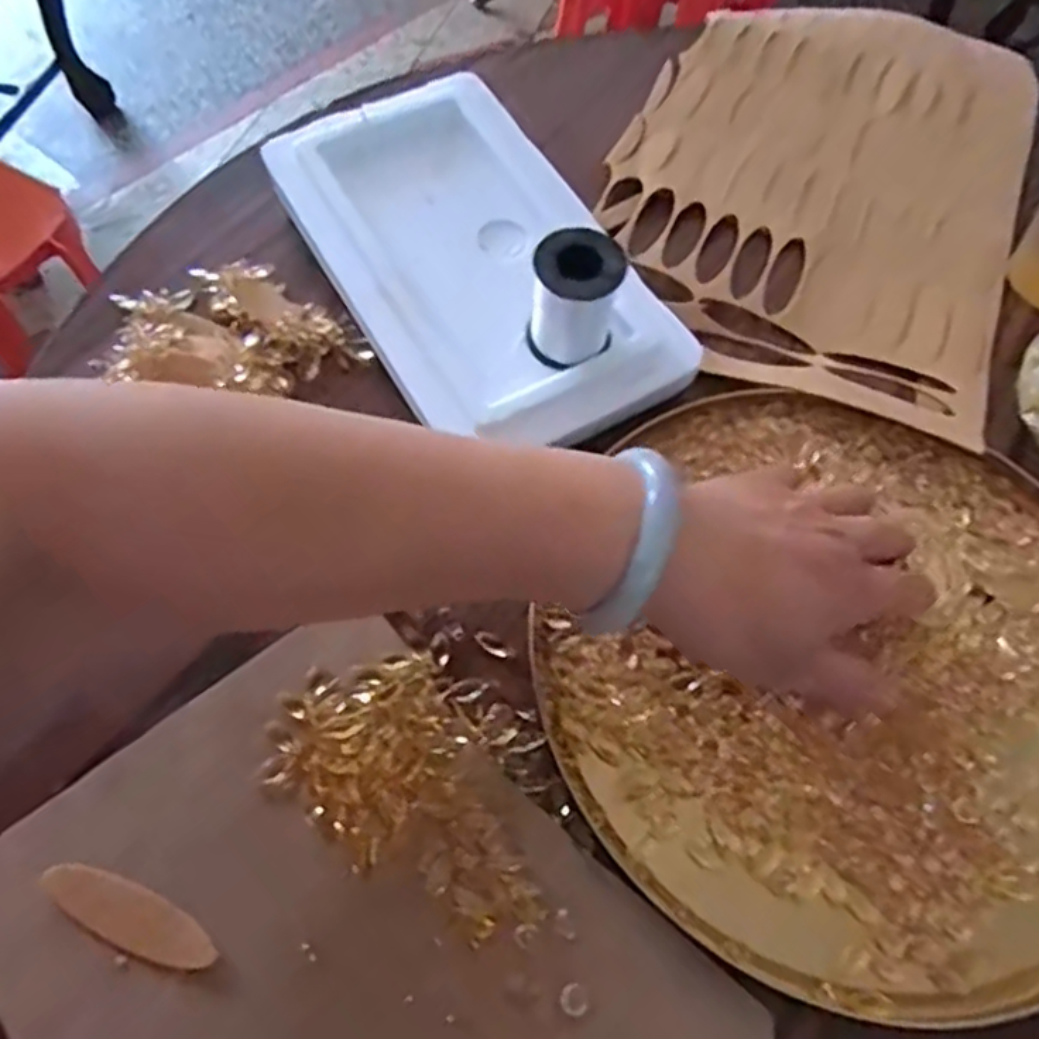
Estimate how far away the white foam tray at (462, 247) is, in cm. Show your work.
Opposite edges: (379, 99), (593, 436)
Real size ~ 22.1 cm
Size in pixels = sqrt((593 - 379)**2 + (436 - 99)**2) = 399 px
Focal length ~ 820 px
Distance = focal length * real size / size in pixels = 820 * 22.1 / 399 = 45.4 cm
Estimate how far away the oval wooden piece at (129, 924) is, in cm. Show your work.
Opposite edges: (47, 869), (213, 965)
Real size ~ 7.0 cm
Size in pixels = sqrt((213 - 47)**2 + (965 - 869)**2) = 192 px
Distance = focal length * real size / size in pixels = 820 * 7.0 / 192 = 29.9 cm
